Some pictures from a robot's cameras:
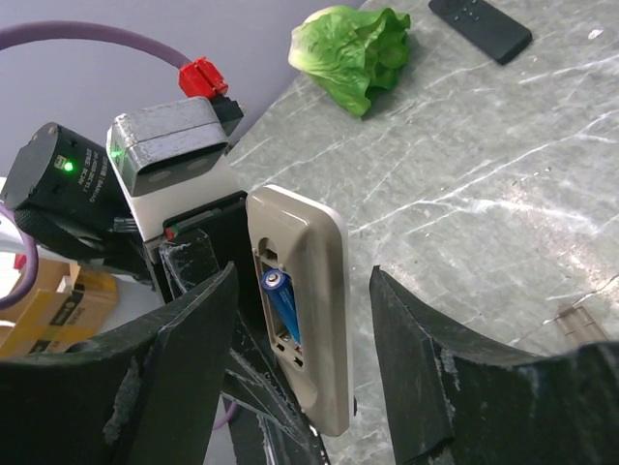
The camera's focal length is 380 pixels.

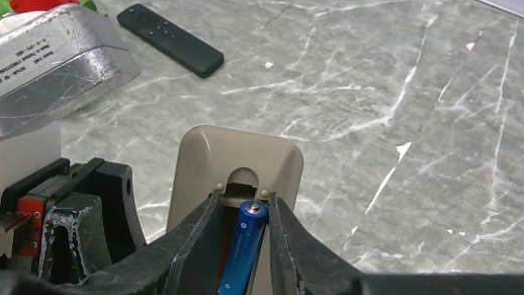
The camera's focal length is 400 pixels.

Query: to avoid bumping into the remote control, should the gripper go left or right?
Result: right
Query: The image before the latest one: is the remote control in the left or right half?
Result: right
